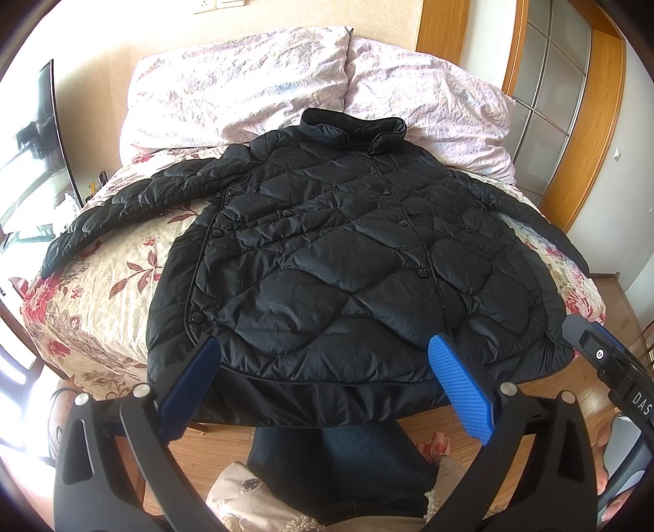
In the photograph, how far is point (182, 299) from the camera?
0.666 feet

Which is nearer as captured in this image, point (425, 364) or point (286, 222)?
point (425, 364)

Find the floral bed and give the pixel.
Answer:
(106, 278)

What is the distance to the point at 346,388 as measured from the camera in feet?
0.582

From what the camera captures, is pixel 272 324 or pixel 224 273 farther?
pixel 224 273

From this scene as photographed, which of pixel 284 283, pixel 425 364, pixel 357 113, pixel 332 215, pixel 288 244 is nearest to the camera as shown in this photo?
pixel 425 364

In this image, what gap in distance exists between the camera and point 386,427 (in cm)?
35.7

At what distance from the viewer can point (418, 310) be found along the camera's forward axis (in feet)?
0.680

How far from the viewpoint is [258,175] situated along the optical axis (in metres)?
0.374

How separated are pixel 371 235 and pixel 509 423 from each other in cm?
24.3

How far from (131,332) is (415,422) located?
933 mm

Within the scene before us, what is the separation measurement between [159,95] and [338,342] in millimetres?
740

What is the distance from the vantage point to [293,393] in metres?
0.173

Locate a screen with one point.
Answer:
(33, 135)

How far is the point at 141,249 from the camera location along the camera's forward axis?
0.277m

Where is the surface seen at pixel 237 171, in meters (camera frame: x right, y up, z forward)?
(-0.141, 0.155, 0.364)

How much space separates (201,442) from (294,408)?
32.27 inches

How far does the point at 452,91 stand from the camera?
48.4cm

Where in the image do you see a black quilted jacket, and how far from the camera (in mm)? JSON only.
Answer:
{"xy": [348, 262], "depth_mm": 238}

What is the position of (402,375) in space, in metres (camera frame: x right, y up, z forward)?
(0.060, -0.083, 0.177)
